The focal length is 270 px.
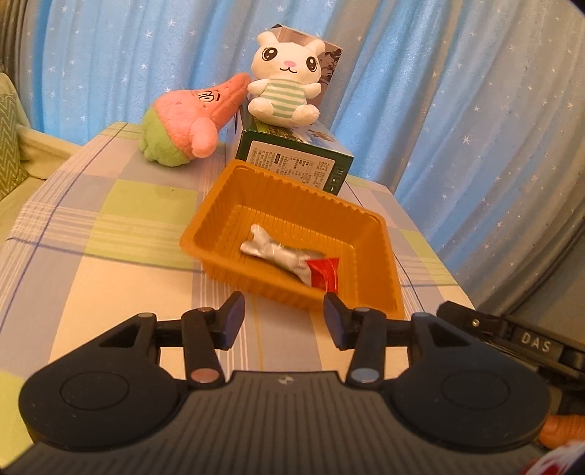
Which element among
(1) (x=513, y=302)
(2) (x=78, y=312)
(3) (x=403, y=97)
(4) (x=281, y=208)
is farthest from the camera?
(1) (x=513, y=302)

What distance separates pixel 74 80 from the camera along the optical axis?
685mm

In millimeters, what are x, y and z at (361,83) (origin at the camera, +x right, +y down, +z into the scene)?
(221, -428, 688)

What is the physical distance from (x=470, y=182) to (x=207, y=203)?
0.844 m

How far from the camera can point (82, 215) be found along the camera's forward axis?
0.311 meters

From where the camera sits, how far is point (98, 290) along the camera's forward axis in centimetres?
24.9

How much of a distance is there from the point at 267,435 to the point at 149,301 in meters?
0.274

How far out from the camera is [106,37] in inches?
23.35

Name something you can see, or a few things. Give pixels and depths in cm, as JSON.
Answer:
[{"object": "silver snack", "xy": [278, 252], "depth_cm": 36.1}, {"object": "orange tray", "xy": [234, 216], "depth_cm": 42.1}, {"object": "red snack", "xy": [324, 274], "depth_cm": 34.3}]

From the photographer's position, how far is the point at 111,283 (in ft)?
0.866

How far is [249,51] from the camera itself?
2.090 ft

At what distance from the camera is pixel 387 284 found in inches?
13.55

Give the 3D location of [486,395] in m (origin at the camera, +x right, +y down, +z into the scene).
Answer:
(0.048, 0.039, 0.042)

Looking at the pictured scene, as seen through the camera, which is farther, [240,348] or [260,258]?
[260,258]

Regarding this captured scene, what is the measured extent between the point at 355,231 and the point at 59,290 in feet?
1.461

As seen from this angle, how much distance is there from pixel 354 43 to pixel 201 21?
425 millimetres

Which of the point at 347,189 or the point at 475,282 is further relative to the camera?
the point at 475,282

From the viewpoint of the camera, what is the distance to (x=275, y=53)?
1.268 ft
